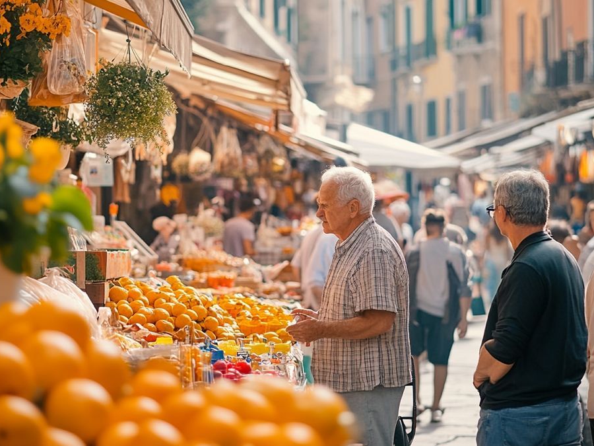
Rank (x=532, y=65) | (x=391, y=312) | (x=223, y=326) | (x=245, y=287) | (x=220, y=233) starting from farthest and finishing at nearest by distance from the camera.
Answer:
(x=532, y=65) > (x=220, y=233) > (x=245, y=287) > (x=223, y=326) > (x=391, y=312)

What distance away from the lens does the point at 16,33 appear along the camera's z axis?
5001 millimetres

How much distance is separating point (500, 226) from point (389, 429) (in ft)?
3.26

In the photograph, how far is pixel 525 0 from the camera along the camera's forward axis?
116 ft

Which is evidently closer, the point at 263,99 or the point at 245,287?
the point at 263,99

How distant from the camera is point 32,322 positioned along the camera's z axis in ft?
6.86

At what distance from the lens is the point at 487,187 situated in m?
29.2

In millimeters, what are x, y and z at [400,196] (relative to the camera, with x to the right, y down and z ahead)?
(1212, -310, 12747)

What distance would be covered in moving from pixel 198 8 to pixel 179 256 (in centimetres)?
1443

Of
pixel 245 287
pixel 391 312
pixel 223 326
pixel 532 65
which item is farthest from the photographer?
pixel 532 65

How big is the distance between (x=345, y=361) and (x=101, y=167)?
5.28 meters

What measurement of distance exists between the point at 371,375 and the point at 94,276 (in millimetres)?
2079

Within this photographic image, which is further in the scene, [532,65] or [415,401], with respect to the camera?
[532,65]

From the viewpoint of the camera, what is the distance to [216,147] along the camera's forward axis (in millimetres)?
14395

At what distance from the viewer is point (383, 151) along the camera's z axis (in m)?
18.0

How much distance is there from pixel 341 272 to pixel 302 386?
0.55m

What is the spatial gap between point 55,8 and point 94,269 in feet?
4.88

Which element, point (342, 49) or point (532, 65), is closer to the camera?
point (532, 65)

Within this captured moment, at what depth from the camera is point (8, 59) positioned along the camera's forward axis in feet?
16.2

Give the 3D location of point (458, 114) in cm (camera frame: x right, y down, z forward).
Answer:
(660, -443, 4451)

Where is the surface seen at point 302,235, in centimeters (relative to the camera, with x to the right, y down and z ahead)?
(8, 17, 1481)

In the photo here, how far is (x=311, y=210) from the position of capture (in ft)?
60.9

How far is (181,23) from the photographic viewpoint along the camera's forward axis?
5.65 metres
